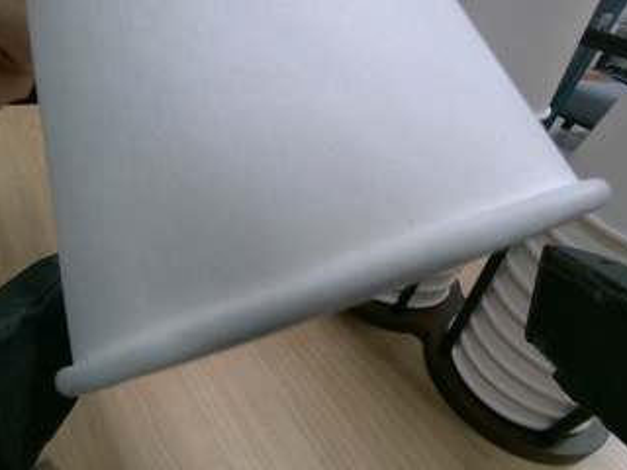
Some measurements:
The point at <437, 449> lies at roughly 222 millimeters from the camera.
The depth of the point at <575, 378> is 78 millimeters.
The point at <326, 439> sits 210 millimeters from the camera.
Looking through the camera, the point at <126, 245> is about 55 millimeters away.
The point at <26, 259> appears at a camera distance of 255 millimeters.
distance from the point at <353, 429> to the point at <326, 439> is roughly 17 millimeters
